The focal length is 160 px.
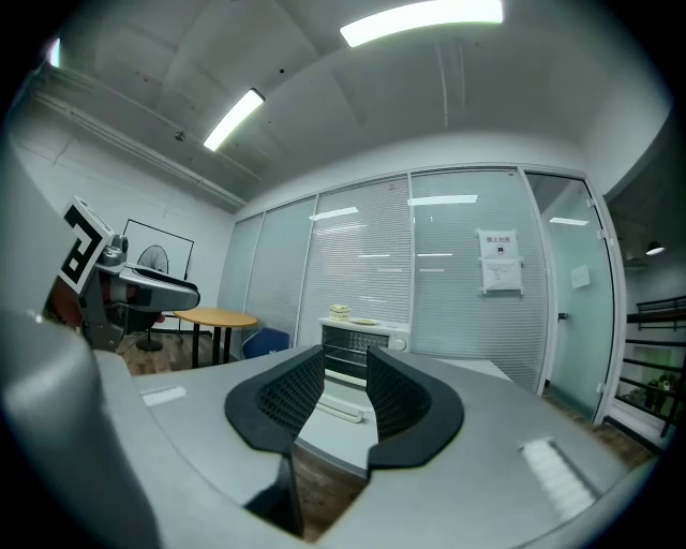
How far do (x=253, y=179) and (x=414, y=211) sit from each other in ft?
11.353

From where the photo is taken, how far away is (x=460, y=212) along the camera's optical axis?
1.093m

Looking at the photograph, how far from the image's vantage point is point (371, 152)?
1.649 metres

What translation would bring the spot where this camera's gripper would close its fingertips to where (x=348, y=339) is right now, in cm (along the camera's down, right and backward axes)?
(26.2, 3.3, -58.7)

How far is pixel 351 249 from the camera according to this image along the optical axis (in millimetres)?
1493

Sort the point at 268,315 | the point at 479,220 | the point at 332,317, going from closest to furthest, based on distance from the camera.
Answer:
the point at 332,317, the point at 479,220, the point at 268,315

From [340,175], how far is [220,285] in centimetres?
284.5

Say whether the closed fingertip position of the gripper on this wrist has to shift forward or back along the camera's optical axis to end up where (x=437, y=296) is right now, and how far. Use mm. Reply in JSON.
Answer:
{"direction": "forward", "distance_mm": 963}

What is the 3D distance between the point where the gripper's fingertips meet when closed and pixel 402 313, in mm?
1181

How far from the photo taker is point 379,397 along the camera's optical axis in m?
0.086

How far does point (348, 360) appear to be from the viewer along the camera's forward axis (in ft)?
2.176

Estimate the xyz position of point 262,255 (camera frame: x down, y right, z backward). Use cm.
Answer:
(-19.7, -114.1, -212.8)

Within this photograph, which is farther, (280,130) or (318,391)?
(280,130)

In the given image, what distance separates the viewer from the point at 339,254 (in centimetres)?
153.9

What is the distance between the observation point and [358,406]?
0.386 m

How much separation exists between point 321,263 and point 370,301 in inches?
25.28

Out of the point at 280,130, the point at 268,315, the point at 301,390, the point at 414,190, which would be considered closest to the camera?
the point at 301,390

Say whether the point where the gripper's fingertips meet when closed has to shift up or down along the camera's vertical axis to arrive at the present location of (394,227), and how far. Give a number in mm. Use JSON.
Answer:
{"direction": "up", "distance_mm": 415}

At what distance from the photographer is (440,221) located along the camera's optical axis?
1.163 metres

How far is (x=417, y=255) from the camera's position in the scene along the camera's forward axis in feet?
3.936

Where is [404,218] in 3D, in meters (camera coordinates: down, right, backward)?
(-0.446, 0.533, -1.311)

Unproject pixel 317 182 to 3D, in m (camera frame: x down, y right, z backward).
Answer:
(-1.132, -0.329, -1.939)

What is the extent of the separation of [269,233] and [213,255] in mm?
1457

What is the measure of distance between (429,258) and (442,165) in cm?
91.8

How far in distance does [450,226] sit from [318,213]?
4.442 feet

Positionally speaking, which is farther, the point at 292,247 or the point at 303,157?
the point at 303,157

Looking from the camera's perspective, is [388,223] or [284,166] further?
[284,166]
